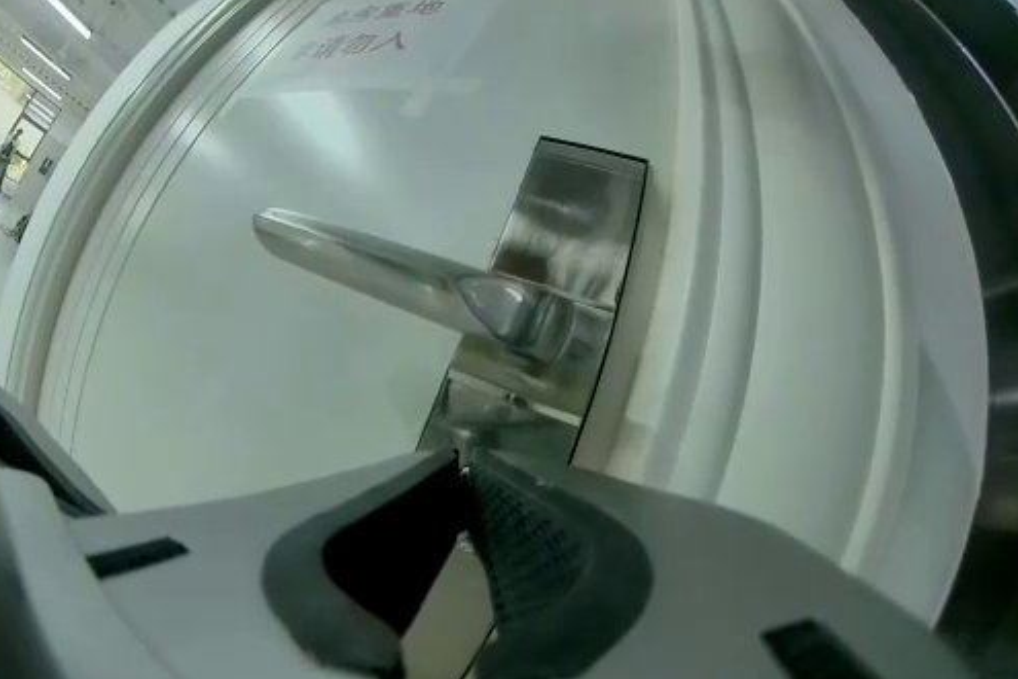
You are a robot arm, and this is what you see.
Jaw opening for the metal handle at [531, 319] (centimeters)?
2.0 centimeters.

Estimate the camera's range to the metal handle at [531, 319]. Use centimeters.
9.2 centimeters.

